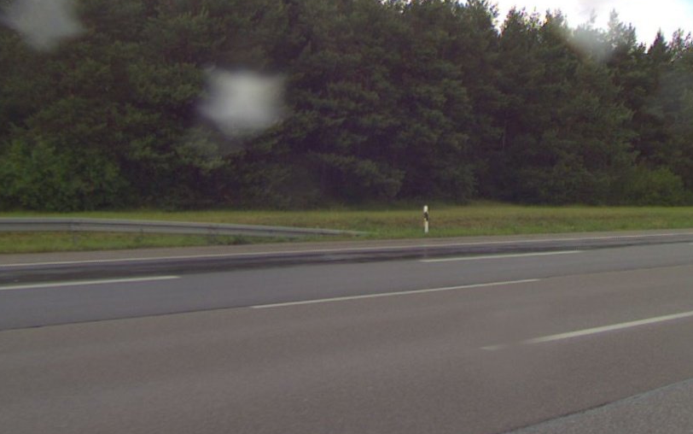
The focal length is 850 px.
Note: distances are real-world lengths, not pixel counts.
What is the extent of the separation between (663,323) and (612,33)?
65.2m

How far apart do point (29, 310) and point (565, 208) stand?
3919cm

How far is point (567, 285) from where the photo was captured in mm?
13223

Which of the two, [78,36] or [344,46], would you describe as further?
[344,46]

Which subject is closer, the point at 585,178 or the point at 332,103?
the point at 332,103

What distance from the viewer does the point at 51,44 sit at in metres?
33.7

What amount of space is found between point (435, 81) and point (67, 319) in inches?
1526

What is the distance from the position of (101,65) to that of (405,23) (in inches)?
691

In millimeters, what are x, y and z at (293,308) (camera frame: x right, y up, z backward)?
(-661, -1082, -10474)

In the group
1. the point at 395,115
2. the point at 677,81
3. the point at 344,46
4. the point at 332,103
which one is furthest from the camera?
the point at 677,81

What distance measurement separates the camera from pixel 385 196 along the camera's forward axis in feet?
137

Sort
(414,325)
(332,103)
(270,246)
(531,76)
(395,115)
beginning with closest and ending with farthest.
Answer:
(414,325)
(270,246)
(332,103)
(395,115)
(531,76)

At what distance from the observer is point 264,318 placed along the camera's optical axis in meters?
9.57

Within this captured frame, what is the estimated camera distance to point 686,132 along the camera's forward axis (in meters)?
66.6

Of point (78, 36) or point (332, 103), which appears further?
point (332, 103)

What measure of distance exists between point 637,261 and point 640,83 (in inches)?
2272

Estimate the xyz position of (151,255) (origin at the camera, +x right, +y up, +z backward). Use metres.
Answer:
(-4.21, -0.80, -18.26)

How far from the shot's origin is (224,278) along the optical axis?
13798 millimetres

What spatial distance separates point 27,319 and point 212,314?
203 centimetres

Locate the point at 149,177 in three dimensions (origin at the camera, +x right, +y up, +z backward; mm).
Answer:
(-8999, 1758, -38683)

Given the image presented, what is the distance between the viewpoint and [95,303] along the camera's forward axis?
10.6 meters

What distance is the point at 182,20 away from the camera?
3478cm

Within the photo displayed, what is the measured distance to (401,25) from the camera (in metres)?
44.2
